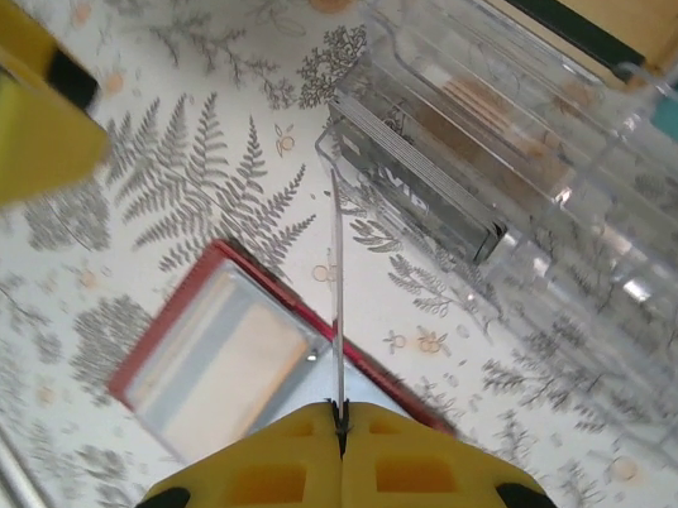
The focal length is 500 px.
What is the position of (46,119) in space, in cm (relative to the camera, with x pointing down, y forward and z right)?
(-3.2, 11.6, -7.0)

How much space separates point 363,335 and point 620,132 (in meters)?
0.154

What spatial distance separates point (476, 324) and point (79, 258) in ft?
0.754

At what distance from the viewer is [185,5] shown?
29.3 cm

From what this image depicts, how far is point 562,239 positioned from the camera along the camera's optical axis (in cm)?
22.7

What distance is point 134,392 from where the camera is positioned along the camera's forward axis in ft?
0.860

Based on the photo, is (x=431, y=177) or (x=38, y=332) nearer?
(x=431, y=177)

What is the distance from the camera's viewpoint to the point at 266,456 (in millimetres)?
71

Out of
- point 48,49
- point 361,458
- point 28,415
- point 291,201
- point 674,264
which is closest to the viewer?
point 361,458

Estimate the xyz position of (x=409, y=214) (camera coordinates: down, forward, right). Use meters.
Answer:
(-0.019, 0.241, 0.034)

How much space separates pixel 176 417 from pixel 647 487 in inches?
8.59

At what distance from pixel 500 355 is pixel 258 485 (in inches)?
7.07

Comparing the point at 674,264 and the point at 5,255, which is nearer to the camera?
the point at 674,264

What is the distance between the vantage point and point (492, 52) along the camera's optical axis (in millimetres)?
244

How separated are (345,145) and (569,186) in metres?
0.106

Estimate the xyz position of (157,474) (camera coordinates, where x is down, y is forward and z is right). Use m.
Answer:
(0.118, 0.265, -0.097)

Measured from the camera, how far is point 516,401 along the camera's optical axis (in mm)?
225

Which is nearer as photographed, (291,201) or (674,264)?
(674,264)

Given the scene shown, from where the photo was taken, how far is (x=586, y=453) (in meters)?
0.216

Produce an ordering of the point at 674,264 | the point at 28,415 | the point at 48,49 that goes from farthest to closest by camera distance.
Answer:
the point at 28,415 → the point at 674,264 → the point at 48,49

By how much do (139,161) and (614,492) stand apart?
0.293 meters

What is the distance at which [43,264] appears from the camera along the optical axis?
0.981 feet

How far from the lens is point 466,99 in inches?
9.64
